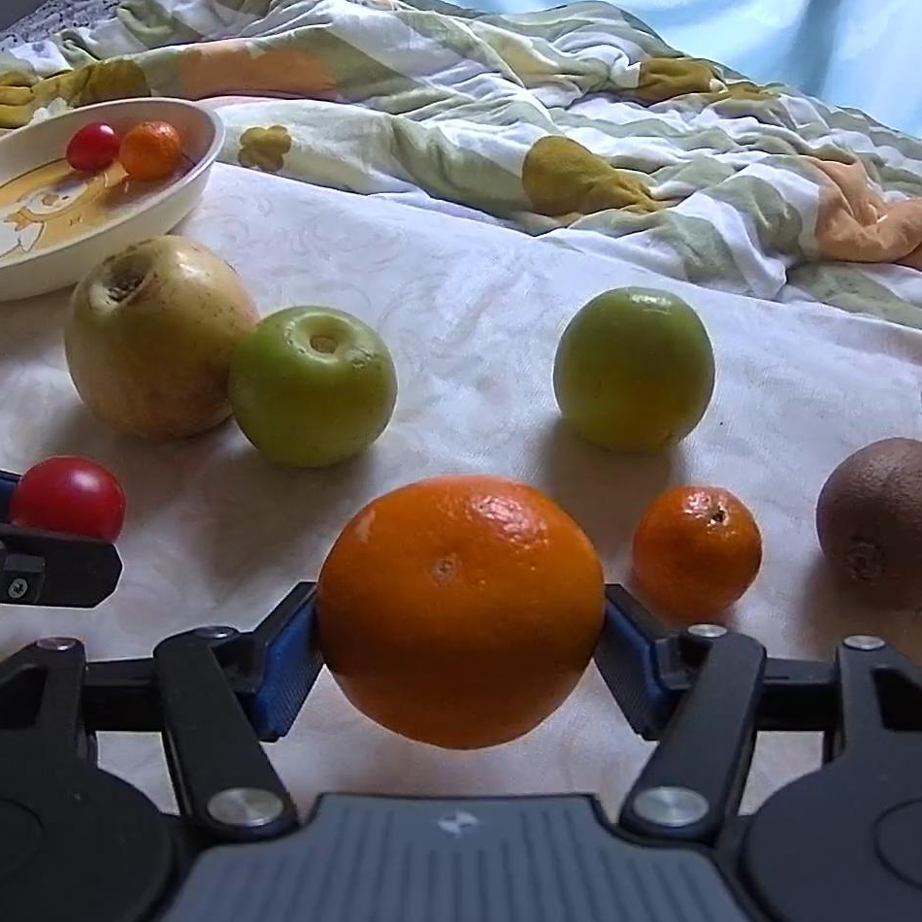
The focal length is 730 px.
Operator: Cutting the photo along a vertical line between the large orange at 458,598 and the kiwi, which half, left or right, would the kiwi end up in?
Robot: right
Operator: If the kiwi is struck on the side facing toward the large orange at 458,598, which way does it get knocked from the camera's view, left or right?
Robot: right
